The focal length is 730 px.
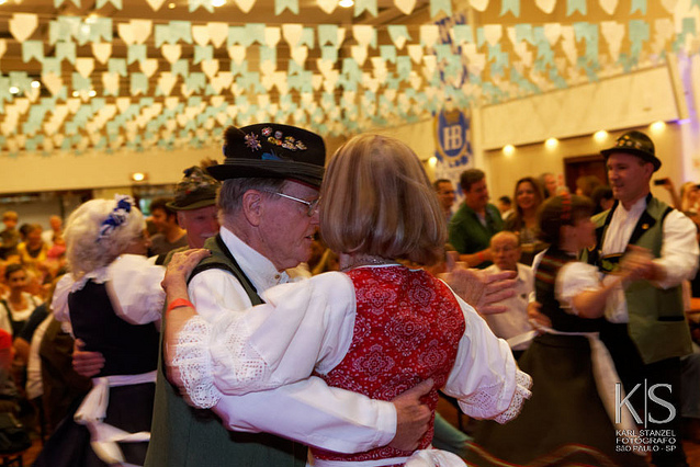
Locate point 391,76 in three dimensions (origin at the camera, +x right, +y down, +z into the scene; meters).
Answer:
(0.66, -2.53, 11.67)

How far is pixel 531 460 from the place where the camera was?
2.45 m

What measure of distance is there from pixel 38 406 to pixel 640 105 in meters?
8.77

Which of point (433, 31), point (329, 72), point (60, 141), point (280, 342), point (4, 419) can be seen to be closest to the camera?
point (280, 342)

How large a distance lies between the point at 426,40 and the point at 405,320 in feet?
22.3

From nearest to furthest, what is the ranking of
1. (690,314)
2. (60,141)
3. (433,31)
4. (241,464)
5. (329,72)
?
1. (241,464)
2. (690,314)
3. (433,31)
4. (329,72)
5. (60,141)

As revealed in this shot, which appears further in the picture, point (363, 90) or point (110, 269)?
point (363, 90)

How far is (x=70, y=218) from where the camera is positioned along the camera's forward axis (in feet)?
8.34

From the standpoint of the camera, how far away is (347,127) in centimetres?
1495

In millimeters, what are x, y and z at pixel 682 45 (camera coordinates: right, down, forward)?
(4044, -2285, 8814)

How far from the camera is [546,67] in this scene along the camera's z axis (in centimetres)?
1067

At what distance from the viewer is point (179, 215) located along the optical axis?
9.05 ft

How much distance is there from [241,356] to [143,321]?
1128mm

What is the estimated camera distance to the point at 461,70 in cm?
1056

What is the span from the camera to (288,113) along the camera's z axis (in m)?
13.2

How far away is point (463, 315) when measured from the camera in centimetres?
142

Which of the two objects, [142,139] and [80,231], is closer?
[80,231]

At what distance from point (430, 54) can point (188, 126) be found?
485cm

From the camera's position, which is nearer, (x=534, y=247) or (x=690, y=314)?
(x=534, y=247)

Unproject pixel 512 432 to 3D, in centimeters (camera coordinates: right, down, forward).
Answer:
(57, 69, 253)

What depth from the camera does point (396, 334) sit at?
1285 mm

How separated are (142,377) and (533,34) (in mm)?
6817

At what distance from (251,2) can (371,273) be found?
484 cm
